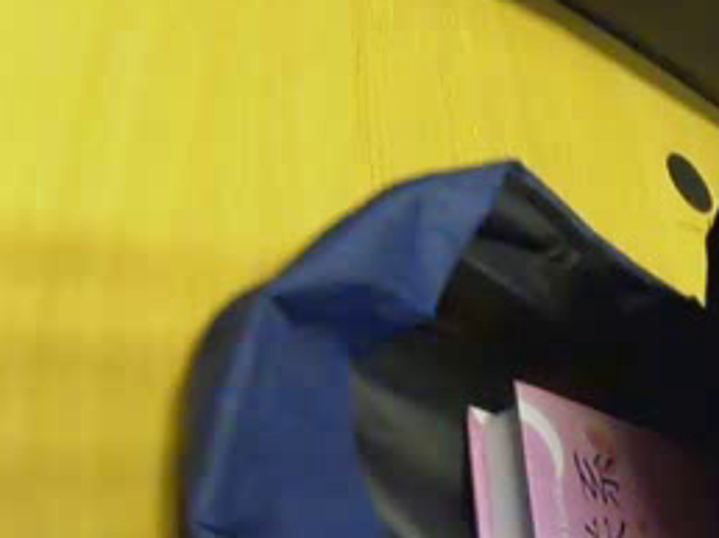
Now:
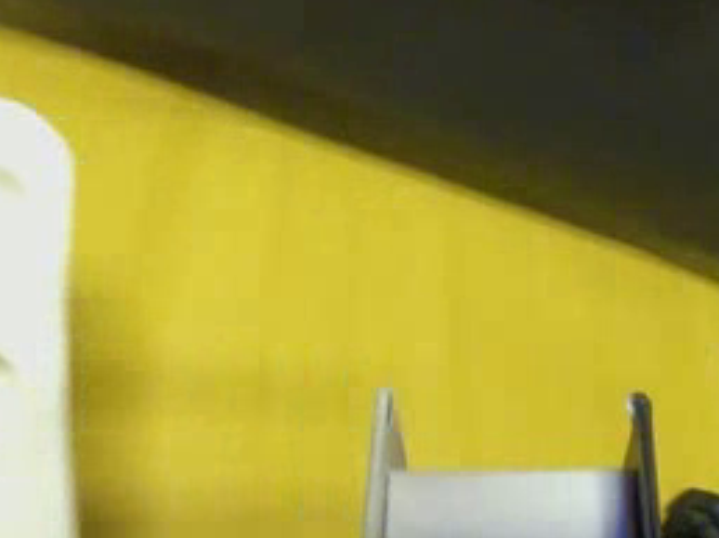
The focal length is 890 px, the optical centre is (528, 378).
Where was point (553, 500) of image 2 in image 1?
moved
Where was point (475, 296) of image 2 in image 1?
[379, 38]
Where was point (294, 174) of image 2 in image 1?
out of view
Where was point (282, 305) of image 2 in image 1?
[141, 1]
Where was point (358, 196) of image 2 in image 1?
out of view
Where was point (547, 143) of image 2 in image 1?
out of view
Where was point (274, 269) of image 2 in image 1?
out of view
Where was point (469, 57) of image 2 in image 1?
out of view
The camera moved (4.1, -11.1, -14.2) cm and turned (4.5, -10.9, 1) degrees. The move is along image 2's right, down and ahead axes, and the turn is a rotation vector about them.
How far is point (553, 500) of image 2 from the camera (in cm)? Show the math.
Same point in image 1: it moved, so can't triangulate
Depth by eye ≈ 12.3 cm
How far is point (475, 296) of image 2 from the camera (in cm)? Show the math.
Same point in image 1: (379, 38)
Lens distortion: too large to triangulate
Depth by eye ≈ 62.0 cm
